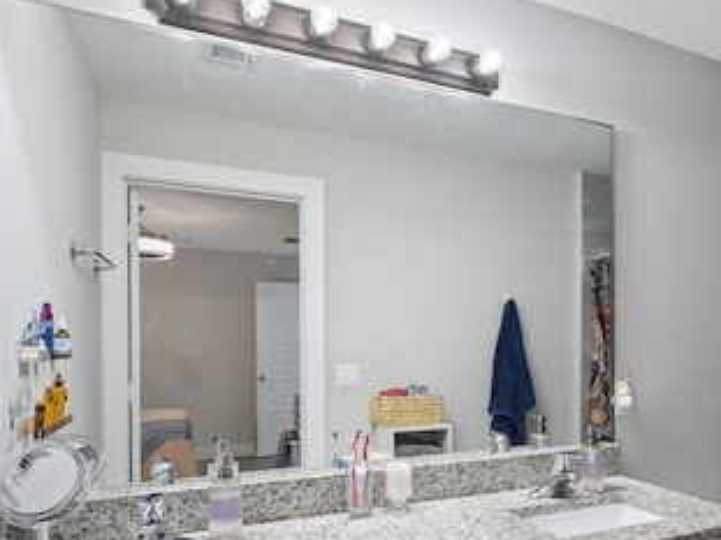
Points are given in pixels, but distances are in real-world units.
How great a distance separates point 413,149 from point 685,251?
102 centimetres

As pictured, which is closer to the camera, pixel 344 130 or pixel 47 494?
pixel 47 494

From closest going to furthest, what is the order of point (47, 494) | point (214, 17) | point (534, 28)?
point (47, 494), point (214, 17), point (534, 28)

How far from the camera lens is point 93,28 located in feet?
5.27

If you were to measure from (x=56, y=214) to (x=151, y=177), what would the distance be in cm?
21

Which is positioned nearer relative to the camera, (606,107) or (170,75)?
(170,75)

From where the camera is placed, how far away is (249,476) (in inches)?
61.7

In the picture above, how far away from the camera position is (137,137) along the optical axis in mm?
1651

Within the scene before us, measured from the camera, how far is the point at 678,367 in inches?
76.1

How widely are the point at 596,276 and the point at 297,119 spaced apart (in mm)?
1009

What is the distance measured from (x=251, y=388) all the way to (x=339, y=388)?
22cm

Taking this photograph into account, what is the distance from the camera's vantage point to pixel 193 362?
5.29ft

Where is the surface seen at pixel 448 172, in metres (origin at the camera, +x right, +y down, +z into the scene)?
(0.27, -0.28, 1.84)

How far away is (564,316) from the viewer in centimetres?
190

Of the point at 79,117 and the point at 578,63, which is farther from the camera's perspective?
the point at 578,63

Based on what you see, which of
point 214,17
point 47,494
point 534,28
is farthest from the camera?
point 534,28

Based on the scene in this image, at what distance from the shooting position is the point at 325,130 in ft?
5.74

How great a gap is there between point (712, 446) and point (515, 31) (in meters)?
1.54

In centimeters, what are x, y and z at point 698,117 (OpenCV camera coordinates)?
(121, -55, 207)

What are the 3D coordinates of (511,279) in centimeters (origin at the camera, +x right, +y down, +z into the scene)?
(47, 3, 186)

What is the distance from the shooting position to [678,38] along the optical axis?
6.59 feet

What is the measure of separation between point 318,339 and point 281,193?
1.28ft

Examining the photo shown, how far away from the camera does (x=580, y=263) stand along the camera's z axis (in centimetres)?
191
